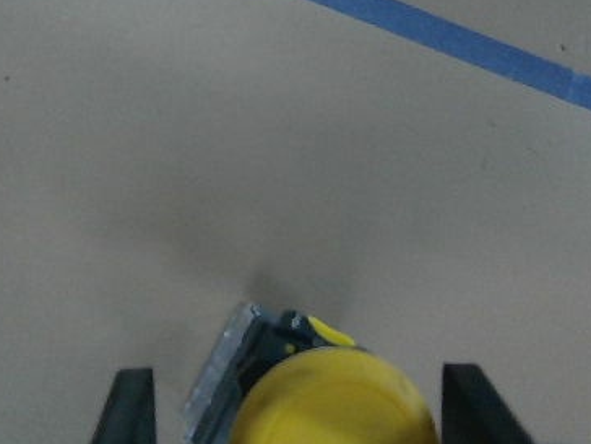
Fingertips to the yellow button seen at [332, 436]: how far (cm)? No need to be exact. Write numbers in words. Two centimetres
